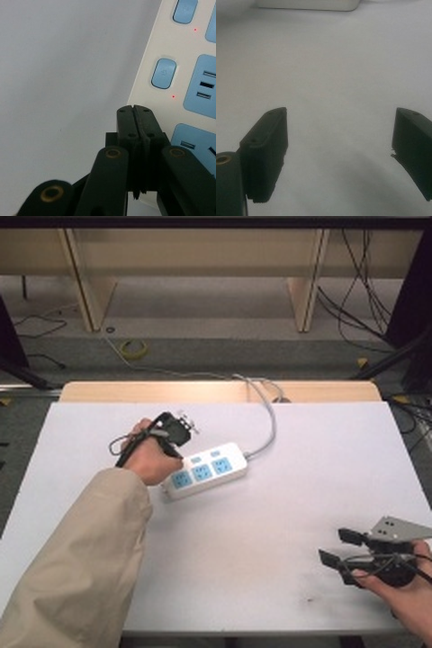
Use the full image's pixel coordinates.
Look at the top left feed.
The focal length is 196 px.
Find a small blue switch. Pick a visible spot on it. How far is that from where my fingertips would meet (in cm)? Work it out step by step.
Where the fingertips would meet: pixel (133, 121), depth ≈ 11.4 cm
Small blue switch: pixel (163, 73), depth ≈ 11.7 cm
Forward = object depth - fingertip depth = 11.7 - 11.4 = 0.3 cm
Right of the fingertips ≈ 1.8 cm
Down from the fingertips ≈ -2.8 cm
Total distance = √(forward² + right² + down²) = √(0.3² + 1.8² + (-2.8)²) = 3.3 cm
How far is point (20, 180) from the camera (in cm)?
16.4
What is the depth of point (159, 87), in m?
0.12
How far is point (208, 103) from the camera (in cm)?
10.9
